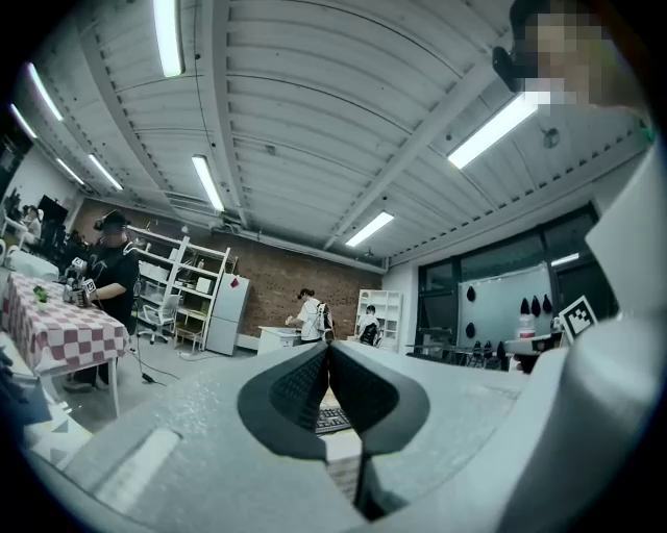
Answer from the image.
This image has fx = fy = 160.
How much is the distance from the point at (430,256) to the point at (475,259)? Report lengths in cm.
92.0
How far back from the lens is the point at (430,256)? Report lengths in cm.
307.3
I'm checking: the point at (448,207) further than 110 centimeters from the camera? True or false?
True.
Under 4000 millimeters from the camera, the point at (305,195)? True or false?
True.
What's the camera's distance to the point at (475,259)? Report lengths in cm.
241.3
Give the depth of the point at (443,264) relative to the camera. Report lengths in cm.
310.3
